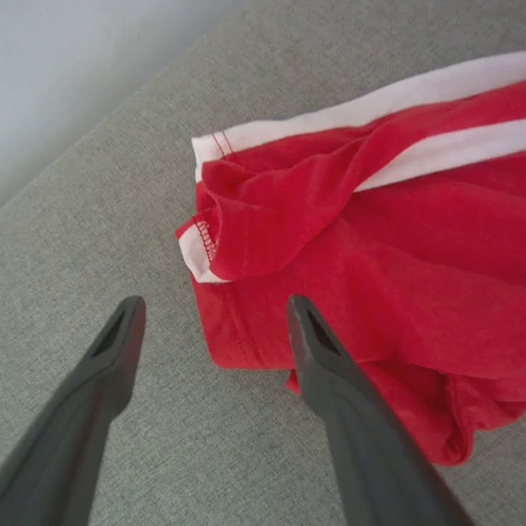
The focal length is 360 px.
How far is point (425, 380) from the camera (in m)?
0.138
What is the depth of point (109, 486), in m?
0.174
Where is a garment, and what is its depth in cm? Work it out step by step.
Pixel: (458, 256)
Edges: (418, 75), (514, 421)
Apparent size = √((514 − 418)² + (421 − 75)²) = 359 px
Real size ≈ 15.8 cm
Depth = focal length × real size ÷ apparent size = 360 × 15.8 ÷ 359 = 15.8 cm
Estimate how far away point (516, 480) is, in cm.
14.2
